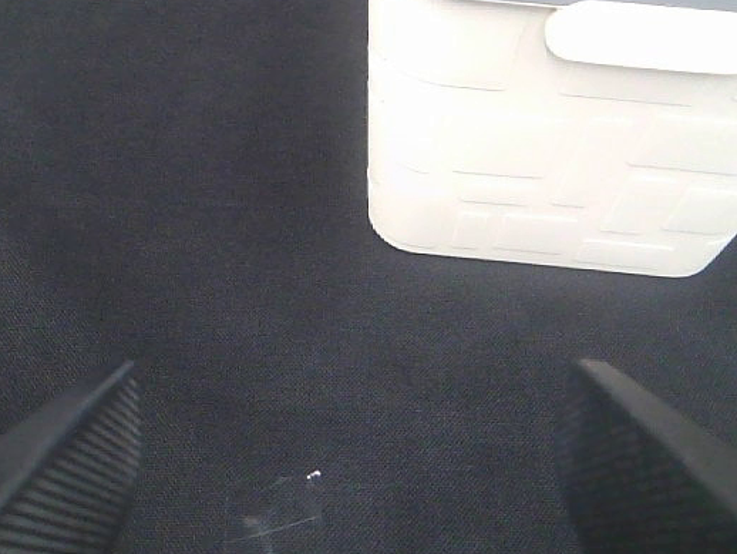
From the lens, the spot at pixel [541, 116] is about 336 millimetres away.
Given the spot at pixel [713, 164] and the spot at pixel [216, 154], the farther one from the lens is the spot at pixel [216, 154].
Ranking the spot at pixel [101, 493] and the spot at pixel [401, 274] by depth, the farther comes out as the spot at pixel [401, 274].
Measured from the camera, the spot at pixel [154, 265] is 428 millimetres away.
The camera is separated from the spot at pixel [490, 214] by 408 millimetres.
